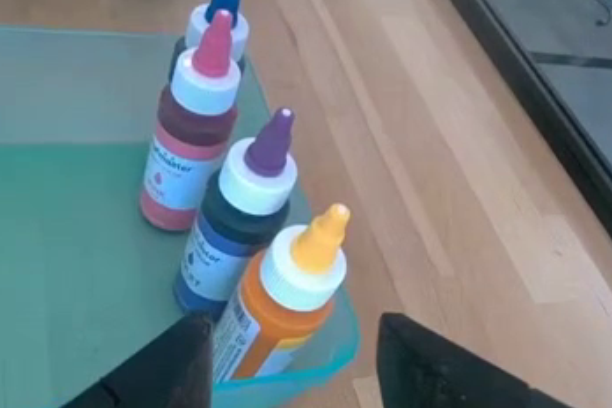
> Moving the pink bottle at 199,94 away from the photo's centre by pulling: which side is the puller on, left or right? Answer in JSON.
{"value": "left"}
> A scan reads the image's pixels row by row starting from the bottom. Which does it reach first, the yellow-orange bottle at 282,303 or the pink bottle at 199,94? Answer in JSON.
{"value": "the yellow-orange bottle"}
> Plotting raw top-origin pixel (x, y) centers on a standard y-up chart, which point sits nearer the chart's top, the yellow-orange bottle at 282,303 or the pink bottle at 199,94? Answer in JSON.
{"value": "the yellow-orange bottle"}
